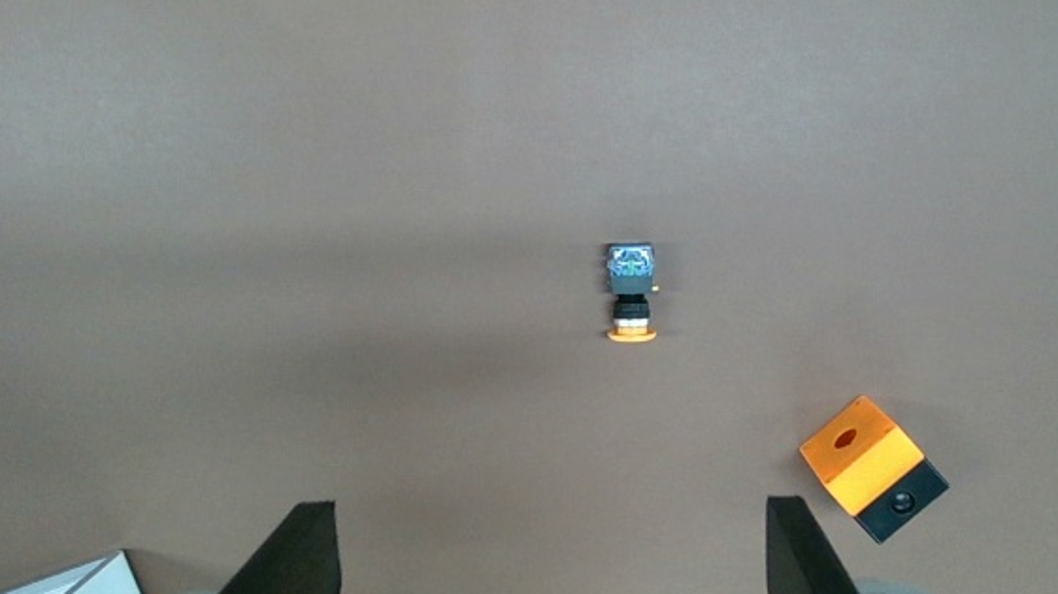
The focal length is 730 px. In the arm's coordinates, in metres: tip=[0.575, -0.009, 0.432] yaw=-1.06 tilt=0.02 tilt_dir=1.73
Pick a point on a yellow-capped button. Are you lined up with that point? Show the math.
Yellow-capped button: pixel (632, 298)
Where the gripper would land: (592, 261)
Offset right in the picture ≈ 0.031 m
Offset up in the picture ≈ -0.028 m
Picture right, in the arm's axes = (cos(yaw), sin(yaw)) = (cos(-1.06), sin(-1.06)) = (0.489, -0.872)
Picture up, in the arm's axes = (-sin(yaw), cos(yaw)) = (0.872, 0.489)
Move = offset right × picture right + offset up × picture up = 0.031 × (0.489, -0.872) + (-0.028) × (0.872, 0.489) = (-0.009, -0.041) m
Goal = tip + move = (0.575, -0.009) + (-0.009, -0.041) = (0.566, -0.050) m
Length of the move = √((-0.009)² + (-0.041)²) = 0.042 m
Lined up (within 0.02 m)? 0.042 ≥ 0.02, so no
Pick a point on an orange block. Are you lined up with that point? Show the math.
Orange block: pixel (864, 468)
Where the gripper would land: (592, 261)
Offset right in the picture ≈ 0.200 m
Offset up in the picture ≈ -0.149 m
Picture right, in the arm's axes = (cos(yaw), sin(yaw)) = (cos(-1.06), sin(-1.06)) = (0.489, -0.872)
Picture up, in the arm's axes = (-sin(yaw), cos(yaw)) = (0.872, 0.489)
Move = offset right × picture right + offset up × picture up = 0.200 × (0.489, -0.872) + (-0.149) × (0.872, 0.489) = (-0.032, -0.247) m
Goal = tip + move = (0.575, -0.009) + (-0.032, -0.247) = (0.543, -0.256) m
Length of the move = √((-0.032)² + (-0.247)²) = 0.249 m
Lined up (within 0.02 m)? 0.249 ≥ 0.02, so no
